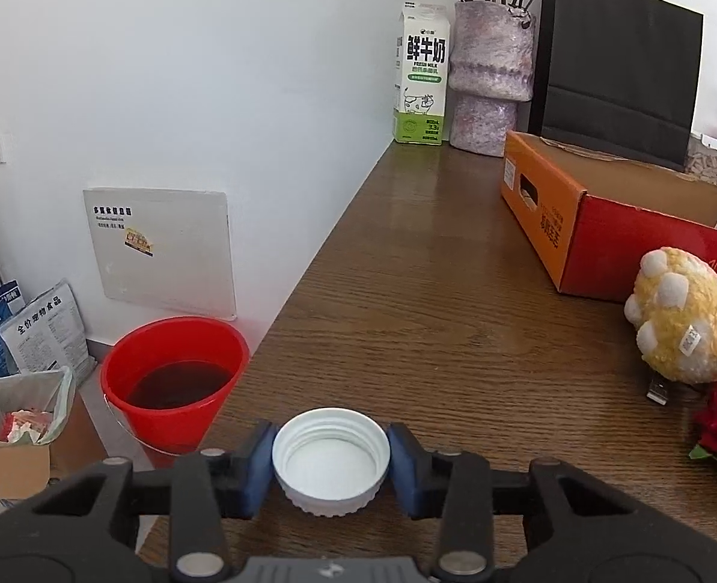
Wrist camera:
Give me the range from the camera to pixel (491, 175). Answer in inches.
21.5
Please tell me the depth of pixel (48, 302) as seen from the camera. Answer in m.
1.060
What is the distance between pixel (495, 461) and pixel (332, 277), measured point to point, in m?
0.161
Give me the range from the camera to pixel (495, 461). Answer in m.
0.165
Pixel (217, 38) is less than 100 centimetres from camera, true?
yep
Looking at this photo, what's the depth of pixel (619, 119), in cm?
57.3
